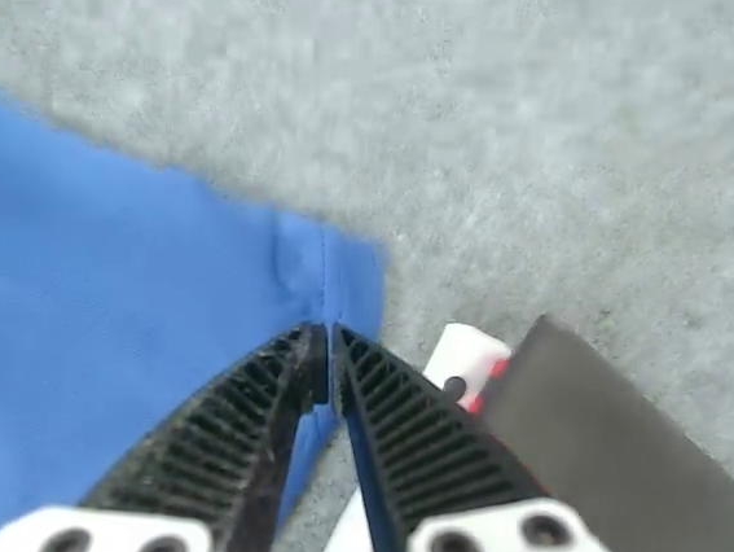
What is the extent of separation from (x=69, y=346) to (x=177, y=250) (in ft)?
0.15

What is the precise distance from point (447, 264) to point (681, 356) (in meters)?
0.11

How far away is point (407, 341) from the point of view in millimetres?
219

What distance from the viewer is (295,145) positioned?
20.6cm

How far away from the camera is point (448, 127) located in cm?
21.8

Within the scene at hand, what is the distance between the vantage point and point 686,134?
23.9cm

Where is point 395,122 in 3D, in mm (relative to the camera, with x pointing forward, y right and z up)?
(214, 10, 56)

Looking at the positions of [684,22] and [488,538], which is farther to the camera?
[684,22]

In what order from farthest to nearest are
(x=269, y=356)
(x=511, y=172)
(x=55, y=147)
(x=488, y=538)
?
(x=511, y=172) > (x=55, y=147) > (x=269, y=356) > (x=488, y=538)

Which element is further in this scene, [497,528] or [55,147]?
[55,147]

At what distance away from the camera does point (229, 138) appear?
0.20m

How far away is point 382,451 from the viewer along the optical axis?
95mm

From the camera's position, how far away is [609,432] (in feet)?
0.64

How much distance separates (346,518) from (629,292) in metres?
0.14

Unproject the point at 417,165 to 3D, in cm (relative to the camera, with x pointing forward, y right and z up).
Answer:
(21.6, 1.9, 4.1)

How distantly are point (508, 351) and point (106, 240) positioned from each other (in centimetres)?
14.3

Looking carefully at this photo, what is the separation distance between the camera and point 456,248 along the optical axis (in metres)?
0.22

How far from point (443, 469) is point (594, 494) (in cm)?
12.9

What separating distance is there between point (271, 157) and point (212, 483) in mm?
139

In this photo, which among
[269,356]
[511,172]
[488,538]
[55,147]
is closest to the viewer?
[488,538]

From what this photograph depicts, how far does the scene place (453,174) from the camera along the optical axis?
8.64 inches

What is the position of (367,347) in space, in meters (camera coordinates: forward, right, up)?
(0.125, 0.000, -0.015)

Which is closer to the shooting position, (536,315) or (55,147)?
(55,147)
